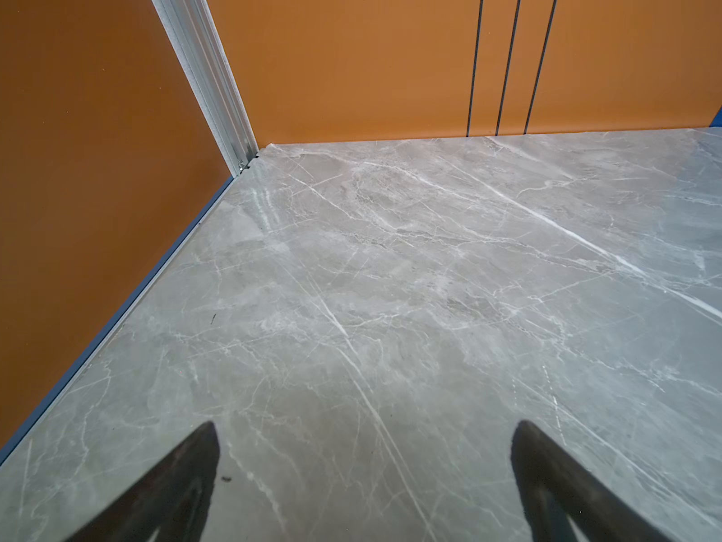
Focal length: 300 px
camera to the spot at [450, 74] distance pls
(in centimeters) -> 36.7
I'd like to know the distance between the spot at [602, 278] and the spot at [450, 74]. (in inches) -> 11.2
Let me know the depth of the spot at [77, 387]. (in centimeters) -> 21.9
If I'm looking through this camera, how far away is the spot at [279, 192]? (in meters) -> 0.354
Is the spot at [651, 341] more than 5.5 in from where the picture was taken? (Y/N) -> Y
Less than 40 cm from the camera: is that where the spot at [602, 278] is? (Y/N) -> Y
